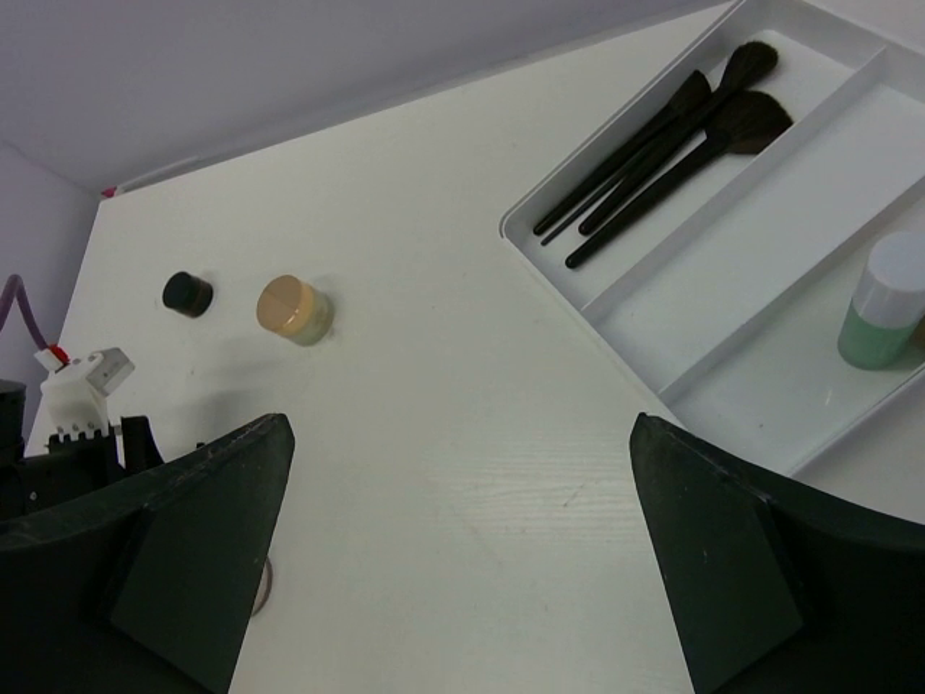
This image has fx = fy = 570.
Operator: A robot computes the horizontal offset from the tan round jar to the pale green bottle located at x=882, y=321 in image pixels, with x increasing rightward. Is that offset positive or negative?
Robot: positive
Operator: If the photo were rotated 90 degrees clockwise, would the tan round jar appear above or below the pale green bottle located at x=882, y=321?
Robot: above
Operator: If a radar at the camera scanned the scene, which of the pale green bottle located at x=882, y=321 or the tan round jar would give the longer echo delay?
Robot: the tan round jar
